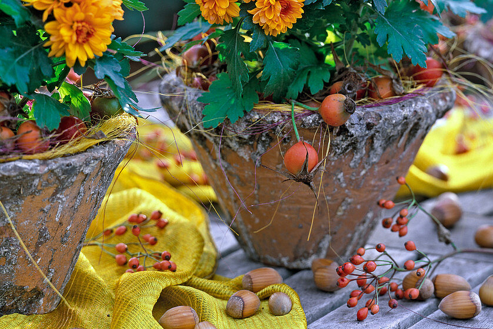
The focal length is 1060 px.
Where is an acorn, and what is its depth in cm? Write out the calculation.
Pixel: (460, 305)
Endpoints: (438, 305), (480, 304)
Apparent span = sqrt((480 - 438)^2 + (305 - 304)^2) = 42 px
Physical span: about 2.4 cm
Distance = focal length * physical span / apparent span = 1060 * 2.4 / 42 = 60.6 cm
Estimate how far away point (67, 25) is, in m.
0.52
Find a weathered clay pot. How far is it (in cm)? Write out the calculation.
Pixel: (295, 203)
Endpoints: (209, 177), (408, 166)
Apparent span = sqrt((408 - 209)^2 + (177 - 166)^2) = 199 px
Physical span: about 12.1 cm
Distance = focal length * physical span / apparent span = 1060 * 12.1 / 199 = 64.5 cm
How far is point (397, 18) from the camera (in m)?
0.61
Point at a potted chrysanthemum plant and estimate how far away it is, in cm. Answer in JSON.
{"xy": [309, 41], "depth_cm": 63.2}
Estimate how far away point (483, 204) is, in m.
0.81
